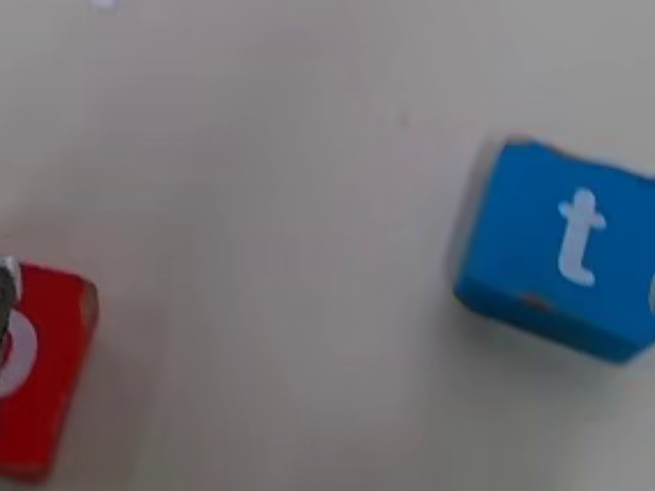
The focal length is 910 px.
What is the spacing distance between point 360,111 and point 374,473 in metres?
0.07

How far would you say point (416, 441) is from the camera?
0.484ft

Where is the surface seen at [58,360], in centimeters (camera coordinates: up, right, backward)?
(-1.8, -4.1, -13.6)

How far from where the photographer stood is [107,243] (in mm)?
153

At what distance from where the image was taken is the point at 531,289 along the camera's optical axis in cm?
15.3

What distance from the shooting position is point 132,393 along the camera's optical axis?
5.59 inches

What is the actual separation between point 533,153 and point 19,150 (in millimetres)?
90

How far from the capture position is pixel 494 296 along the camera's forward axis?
0.504 ft

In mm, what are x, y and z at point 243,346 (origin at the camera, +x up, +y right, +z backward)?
(-17, -14, -150)

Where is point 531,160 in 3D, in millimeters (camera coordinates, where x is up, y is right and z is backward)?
(15, 34, -164)

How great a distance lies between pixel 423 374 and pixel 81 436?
0.184 feet

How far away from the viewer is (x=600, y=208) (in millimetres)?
160

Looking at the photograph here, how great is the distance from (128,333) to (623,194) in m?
0.09

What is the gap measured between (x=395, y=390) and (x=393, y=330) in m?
0.01

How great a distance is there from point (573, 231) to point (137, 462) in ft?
0.26

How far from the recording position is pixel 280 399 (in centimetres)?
14.7

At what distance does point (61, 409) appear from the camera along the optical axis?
0.13 metres

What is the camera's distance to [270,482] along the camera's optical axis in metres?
0.14
